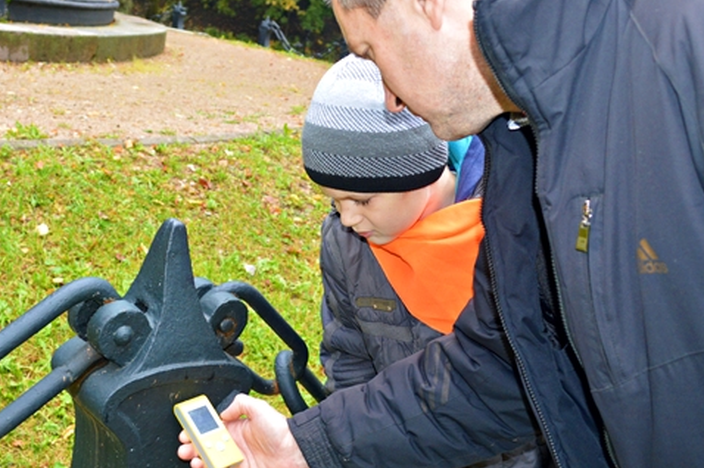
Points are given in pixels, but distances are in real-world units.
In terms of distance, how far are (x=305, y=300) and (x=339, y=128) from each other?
2.87 m

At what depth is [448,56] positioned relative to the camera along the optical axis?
60.4 inches

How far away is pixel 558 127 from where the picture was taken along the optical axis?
4.43 ft

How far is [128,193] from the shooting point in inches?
202

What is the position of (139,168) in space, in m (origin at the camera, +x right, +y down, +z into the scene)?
(-1.23, -0.38, 5.49)

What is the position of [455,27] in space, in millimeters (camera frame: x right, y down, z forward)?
(162, -323, 1501)

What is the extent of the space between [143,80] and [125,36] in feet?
4.11

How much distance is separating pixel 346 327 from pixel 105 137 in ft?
12.6

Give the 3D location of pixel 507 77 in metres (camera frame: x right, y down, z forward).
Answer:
(0.22, -0.22, 1.37)

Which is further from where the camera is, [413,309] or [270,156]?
[270,156]

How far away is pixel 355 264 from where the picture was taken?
2.25m

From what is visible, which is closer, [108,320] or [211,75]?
[108,320]

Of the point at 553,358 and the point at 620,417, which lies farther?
the point at 553,358

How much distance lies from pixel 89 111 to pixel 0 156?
5.61ft

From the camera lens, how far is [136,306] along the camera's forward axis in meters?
1.48

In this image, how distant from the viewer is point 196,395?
1.59 meters

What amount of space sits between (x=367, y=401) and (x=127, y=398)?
1.96ft

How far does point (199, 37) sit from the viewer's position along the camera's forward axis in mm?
15623

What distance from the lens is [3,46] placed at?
8.06 metres

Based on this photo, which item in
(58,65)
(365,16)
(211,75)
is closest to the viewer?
(365,16)

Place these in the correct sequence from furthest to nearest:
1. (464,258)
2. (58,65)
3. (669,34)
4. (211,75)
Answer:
(211,75) > (58,65) > (464,258) > (669,34)

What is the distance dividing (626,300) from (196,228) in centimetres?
397

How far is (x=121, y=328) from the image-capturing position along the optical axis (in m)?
1.43
